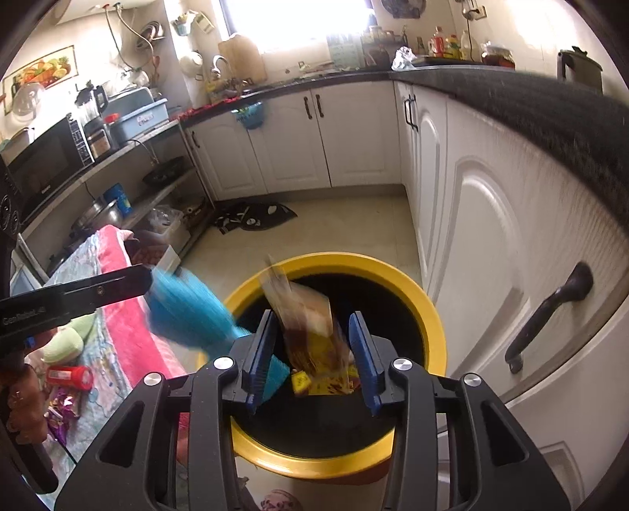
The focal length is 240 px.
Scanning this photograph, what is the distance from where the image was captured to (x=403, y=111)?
831 millimetres

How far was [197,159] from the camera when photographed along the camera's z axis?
138.7 cm

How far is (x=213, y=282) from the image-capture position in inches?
44.41

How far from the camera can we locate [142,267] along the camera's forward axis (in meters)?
0.125

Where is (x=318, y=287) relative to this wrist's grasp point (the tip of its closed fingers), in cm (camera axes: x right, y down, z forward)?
(0.7, 0.4, 20.5)

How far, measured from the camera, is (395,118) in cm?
100.4

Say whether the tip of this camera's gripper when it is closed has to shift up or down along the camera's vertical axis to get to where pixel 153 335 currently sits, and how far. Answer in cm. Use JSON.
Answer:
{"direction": "down", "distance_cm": 6.1}

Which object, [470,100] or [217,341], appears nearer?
[217,341]

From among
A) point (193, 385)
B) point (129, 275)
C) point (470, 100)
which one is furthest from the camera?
point (470, 100)

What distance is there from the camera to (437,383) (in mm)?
69

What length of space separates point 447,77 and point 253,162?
4.344 feet

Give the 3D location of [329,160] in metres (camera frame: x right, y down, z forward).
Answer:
(0.093, -0.540, 1.262)

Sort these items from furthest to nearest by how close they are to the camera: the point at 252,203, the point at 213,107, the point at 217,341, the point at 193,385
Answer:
the point at 252,203, the point at 213,107, the point at 217,341, the point at 193,385

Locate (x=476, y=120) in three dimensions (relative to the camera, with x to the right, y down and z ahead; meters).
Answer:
(0.197, -0.165, 0.205)

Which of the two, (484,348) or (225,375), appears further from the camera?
(484,348)

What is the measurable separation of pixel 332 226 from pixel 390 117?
2.144ft

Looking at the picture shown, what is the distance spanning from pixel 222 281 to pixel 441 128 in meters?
1.088

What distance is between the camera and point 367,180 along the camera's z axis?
1.300 m

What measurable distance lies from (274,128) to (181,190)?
0.837 meters

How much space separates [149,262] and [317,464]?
1310mm

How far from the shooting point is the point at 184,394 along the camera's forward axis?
63mm

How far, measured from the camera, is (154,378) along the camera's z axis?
2.44 inches

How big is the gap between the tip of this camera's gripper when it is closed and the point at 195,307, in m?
0.074

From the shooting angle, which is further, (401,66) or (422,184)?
(401,66)

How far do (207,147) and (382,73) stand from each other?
1111 millimetres

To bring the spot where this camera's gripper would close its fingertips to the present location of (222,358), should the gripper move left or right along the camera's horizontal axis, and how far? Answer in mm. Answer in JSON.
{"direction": "left", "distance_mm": 34}

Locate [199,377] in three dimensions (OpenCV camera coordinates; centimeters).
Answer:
(-3.7, 4.0, 6.6)
